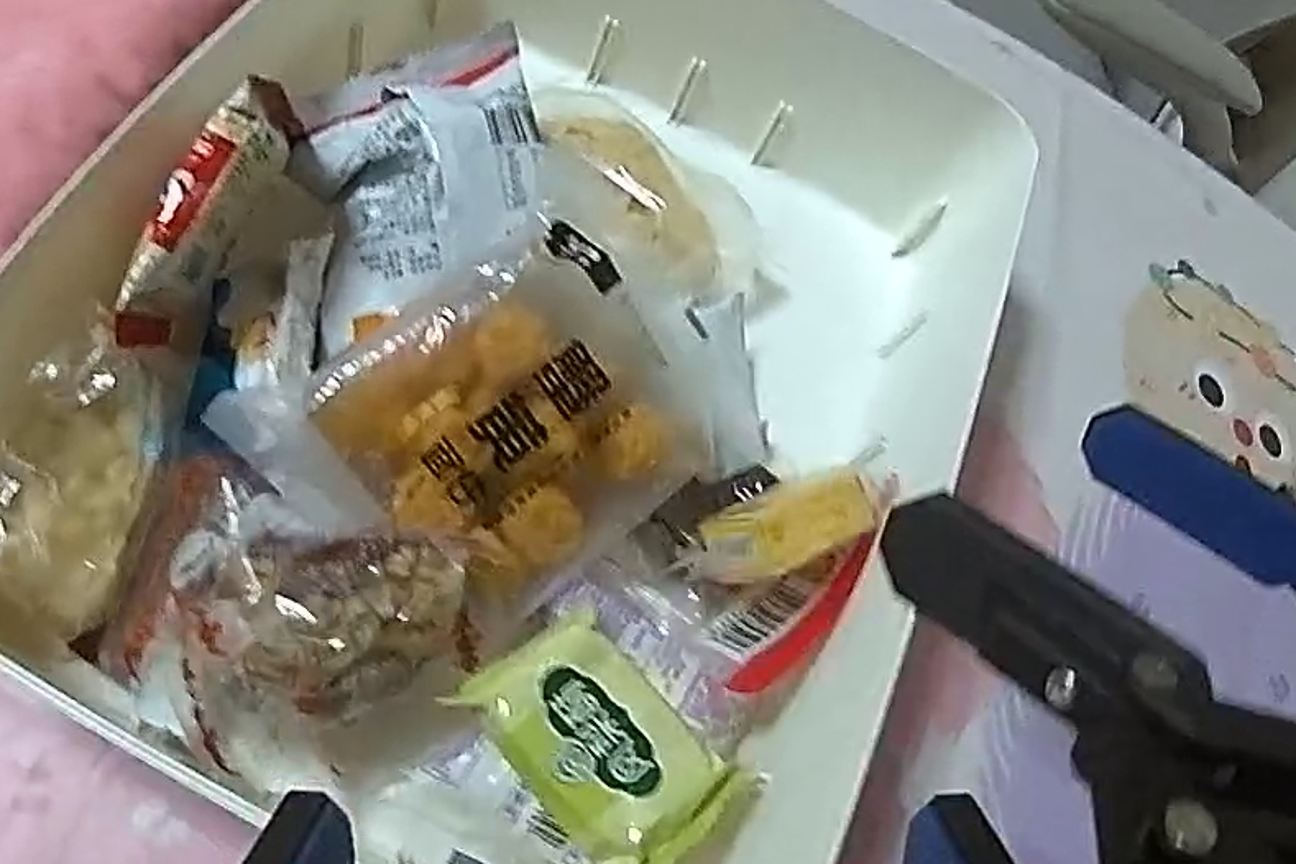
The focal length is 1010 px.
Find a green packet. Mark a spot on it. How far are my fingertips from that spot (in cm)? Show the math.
Where the fingertips would meet: at (615, 815), depth ~ 13.1 cm
Green packet: at (572, 713), depth ~ 24.2 cm
Forward = object depth - fingertip depth = 24.2 - 13.1 = 11.1 cm
Right of the fingertips ~ -1.1 cm
Down from the fingertips ~ 0.4 cm
Distance = sqrt(forward**2 + right**2 + down**2) = sqrt(11.1**2 + (-1.1)**2 + 0.4**2) = 11.2 cm
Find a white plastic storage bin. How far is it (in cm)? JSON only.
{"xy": [882, 179], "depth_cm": 37.1}
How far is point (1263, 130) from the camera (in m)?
0.657
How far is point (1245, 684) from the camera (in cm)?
37.5
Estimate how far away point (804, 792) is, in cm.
24.4
